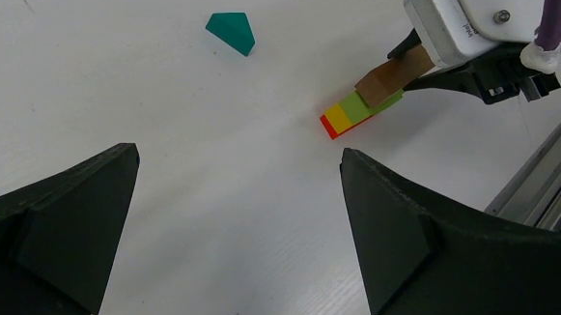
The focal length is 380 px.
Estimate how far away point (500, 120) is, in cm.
47.3
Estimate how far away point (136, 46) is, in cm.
33.1
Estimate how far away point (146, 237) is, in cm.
27.5
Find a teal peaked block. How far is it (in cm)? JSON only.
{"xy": [231, 27], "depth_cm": 34.7}
